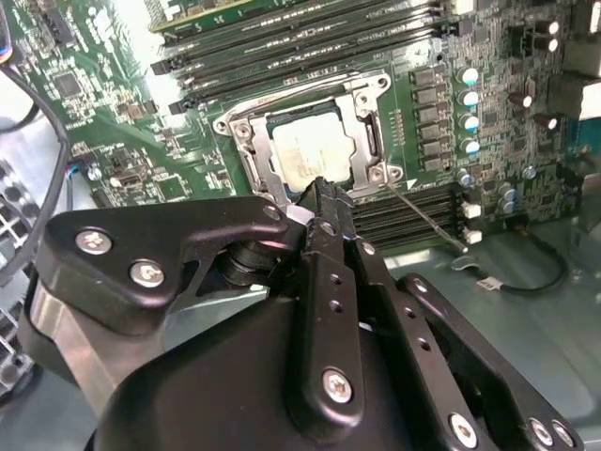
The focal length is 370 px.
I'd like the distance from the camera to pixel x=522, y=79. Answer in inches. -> 8.0 inches from the camera.
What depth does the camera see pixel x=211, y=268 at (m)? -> Roughly 0.106 metres from the viewpoint.
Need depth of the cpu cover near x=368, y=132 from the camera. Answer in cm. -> 21.3 centimetres from the camera.
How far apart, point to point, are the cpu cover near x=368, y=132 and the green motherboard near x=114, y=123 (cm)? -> Roughly 14.8 centimetres.
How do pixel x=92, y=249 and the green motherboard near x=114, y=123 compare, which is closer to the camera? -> Pixel x=92, y=249 is nearer.
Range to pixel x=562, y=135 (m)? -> Estimated at 0.220 metres.
